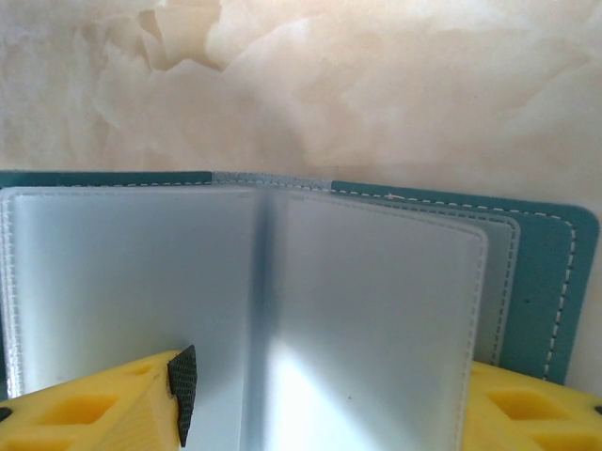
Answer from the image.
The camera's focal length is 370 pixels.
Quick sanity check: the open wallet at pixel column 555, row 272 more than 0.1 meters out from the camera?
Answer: No.
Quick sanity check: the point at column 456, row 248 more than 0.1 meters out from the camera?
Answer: No.
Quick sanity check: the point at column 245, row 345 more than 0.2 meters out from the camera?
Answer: No.
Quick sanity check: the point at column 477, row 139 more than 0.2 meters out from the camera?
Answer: No.
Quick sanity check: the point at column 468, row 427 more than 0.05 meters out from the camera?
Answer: Yes.
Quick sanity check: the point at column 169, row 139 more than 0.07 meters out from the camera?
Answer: Yes.
